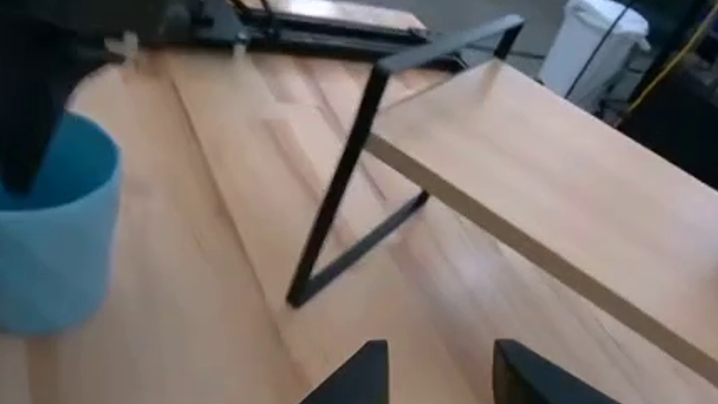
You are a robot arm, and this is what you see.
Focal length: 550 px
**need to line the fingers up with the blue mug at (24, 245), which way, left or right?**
left

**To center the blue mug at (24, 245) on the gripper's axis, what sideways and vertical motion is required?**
Left: 7.1 inches; down: 0.8 inches.

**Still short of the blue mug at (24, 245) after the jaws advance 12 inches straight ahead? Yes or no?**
No.

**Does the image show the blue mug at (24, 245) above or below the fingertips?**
Above.

